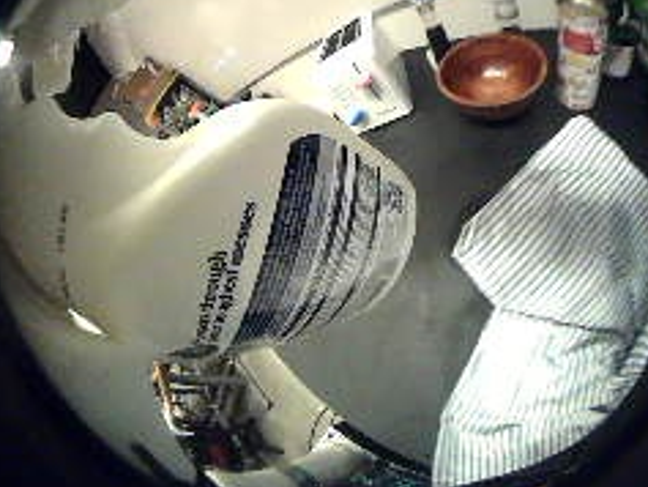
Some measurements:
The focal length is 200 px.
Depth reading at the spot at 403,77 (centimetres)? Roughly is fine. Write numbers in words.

thirty-five centimetres

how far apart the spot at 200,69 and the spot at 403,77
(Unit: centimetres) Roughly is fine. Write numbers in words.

one hundred forty-nine centimetres

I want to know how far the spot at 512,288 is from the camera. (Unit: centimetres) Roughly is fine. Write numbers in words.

twenty-one centimetres

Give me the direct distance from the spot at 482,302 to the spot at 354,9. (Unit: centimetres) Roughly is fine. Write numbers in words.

eighty-one centimetres

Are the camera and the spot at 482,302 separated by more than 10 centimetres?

yes

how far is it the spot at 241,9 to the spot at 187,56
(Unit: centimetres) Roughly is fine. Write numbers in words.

seventy-nine centimetres

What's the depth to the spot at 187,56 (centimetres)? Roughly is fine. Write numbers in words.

eighty-eight centimetres

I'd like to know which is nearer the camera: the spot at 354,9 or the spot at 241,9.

the spot at 354,9

